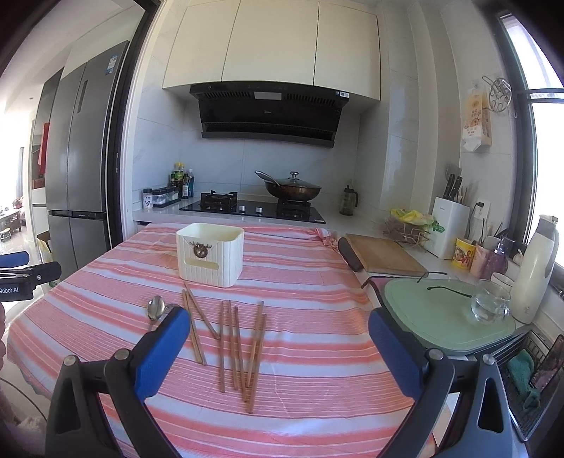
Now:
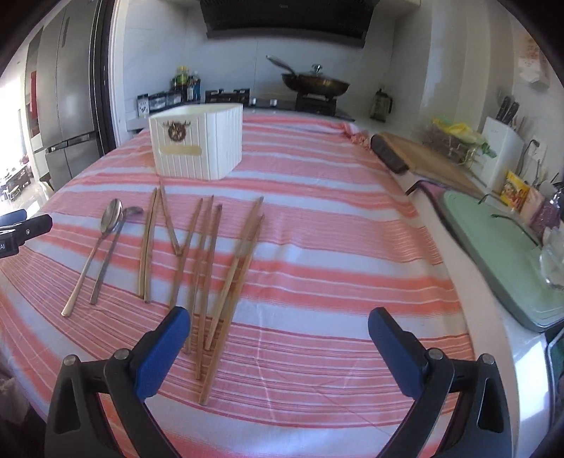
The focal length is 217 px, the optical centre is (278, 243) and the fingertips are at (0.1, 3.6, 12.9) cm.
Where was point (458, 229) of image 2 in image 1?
[392, 311]
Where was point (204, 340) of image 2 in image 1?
[245, 382]
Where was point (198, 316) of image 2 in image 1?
[239, 372]
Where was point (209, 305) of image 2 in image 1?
[244, 365]
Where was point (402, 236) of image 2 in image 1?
[357, 318]
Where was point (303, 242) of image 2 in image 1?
[293, 329]
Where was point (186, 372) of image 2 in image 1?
[237, 399]
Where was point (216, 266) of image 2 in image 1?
[243, 345]
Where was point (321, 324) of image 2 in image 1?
[308, 371]
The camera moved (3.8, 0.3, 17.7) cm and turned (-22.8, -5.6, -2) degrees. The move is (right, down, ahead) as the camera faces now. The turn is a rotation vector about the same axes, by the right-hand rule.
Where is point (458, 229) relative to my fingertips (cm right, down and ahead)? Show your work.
In image 1: (392, 311)
Lens distortion: too large to triangulate
Depth by eye: about 20.1 cm
Right of the camera: about 22.5 cm
Down from the camera: about -1.8 cm
Offset = (right, down, depth) - fingertips = (22.5, -1.8, 20.1) - (0.1, 3.6, 12.9) = (22.4, -5.4, 7.2) cm
Between the fingers? no
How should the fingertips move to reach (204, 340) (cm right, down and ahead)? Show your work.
In image 1: (245, 382)
Lens distortion: large, but it has little effect on this depth
Without the rotation = (245, 382) rotated by (22.8, 5.6, 2) degrees = (267, 279)
Parallax in x = 267 - 204 = 63 px
Pixels from centre = 267 - 278 = -11 px
Depth = (focal length * move right - pixels from centre * move ahead) / parallax = (217 * 3.8 - (-11) * 17.7) / 63 = (824.6 - (-194.7)) / 63 = 1019.3 / 63 = 16.2 cm
Right of the camera: about -6.2 cm
Down from the camera: about 8.1 cm
Offset = (right, down, depth) - fingertips = (-6.2, 8.1, 16.2) - (0.1, 3.6, 12.9) = (-6.3, 4.5, 3.3) cm
Between the fingers? no
